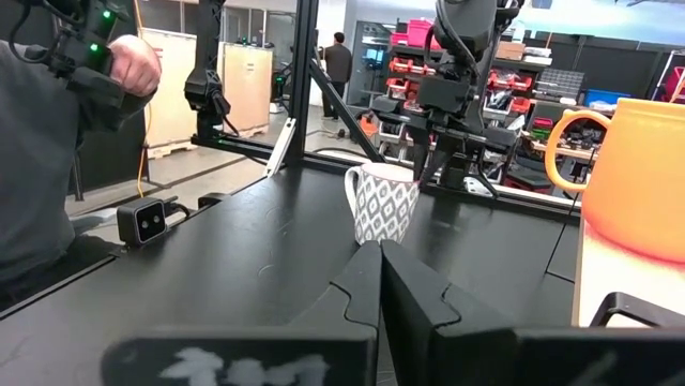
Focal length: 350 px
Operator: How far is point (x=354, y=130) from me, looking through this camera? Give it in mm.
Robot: 707
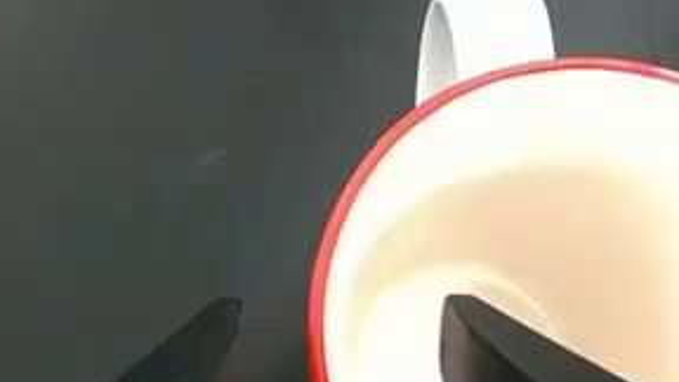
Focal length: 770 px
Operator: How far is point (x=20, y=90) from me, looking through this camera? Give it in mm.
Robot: 231
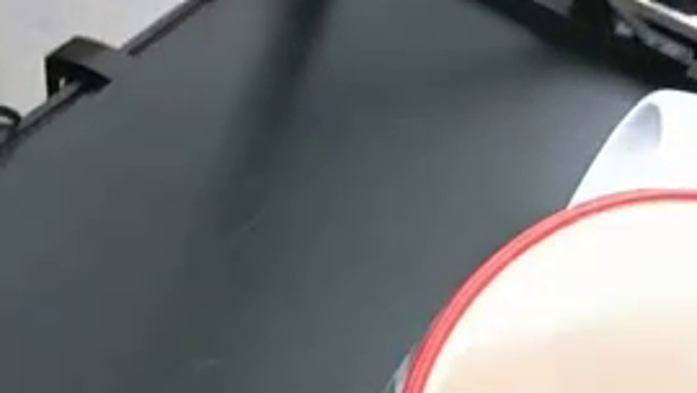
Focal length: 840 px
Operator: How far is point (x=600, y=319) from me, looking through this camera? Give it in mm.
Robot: 134
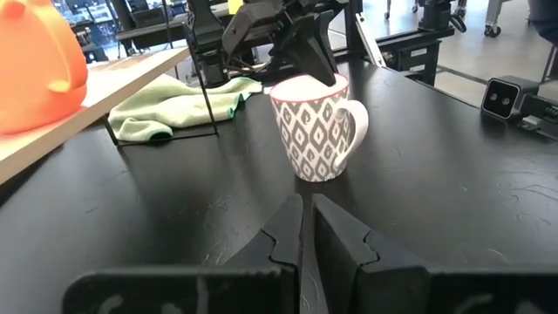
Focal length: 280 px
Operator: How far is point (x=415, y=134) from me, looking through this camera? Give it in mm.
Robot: 377
